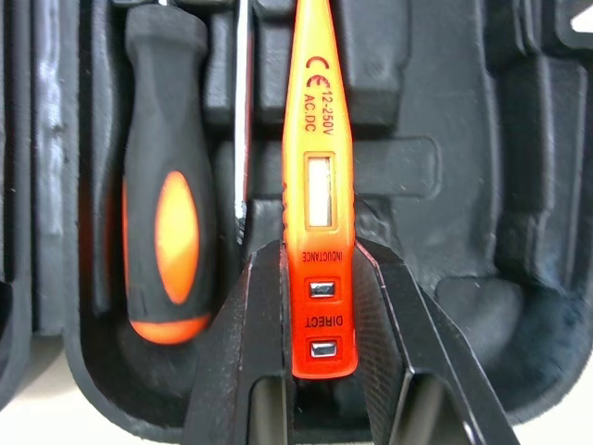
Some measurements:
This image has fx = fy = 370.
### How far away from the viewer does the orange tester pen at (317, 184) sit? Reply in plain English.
Seen from the camera, the orange tester pen at (317, 184) lies at a depth of 93 millimetres.

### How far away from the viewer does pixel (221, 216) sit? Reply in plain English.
Seen from the camera, pixel (221, 216) lies at a depth of 109 millimetres.

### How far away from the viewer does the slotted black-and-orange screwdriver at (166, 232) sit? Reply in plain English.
Seen from the camera, the slotted black-and-orange screwdriver at (166, 232) lies at a depth of 99 millimetres.

